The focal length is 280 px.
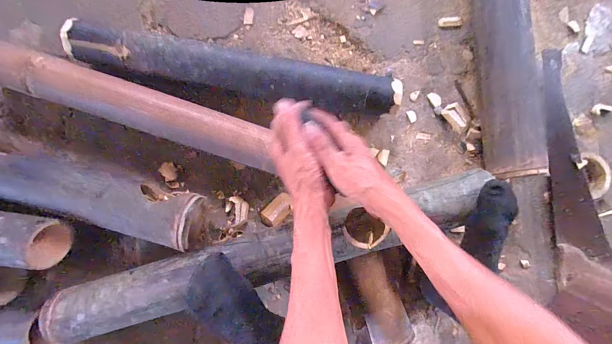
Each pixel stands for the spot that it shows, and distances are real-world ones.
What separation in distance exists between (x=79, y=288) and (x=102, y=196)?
0.425 feet

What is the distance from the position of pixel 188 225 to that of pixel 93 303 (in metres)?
0.16

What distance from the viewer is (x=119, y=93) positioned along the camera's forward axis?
17.15 inches

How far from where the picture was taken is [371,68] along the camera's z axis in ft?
1.73

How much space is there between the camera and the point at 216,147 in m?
0.47

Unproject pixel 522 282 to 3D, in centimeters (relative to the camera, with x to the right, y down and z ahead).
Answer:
(38.5, 19.7, 49.1)

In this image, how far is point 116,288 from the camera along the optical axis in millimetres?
386

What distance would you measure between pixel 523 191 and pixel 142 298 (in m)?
0.66

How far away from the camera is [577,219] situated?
19.25 inches

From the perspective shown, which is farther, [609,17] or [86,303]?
[609,17]

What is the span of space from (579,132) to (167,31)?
0.80 metres

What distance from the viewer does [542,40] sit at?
548 millimetres

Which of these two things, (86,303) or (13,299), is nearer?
(86,303)

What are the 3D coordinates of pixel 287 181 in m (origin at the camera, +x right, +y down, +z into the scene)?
(-0.021, 0.011, 0.325)

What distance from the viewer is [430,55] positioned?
52.9 cm

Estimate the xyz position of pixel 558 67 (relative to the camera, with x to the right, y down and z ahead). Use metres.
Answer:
(0.468, -0.194, 0.512)

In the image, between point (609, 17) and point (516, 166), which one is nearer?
point (516, 166)

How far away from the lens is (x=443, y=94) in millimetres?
522

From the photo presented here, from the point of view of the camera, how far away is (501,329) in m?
0.23

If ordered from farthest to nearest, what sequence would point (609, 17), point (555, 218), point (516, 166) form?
point (609, 17), point (555, 218), point (516, 166)

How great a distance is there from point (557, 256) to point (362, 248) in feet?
1.23

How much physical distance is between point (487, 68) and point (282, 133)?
0.40 m

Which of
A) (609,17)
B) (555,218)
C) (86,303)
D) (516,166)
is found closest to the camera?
(86,303)
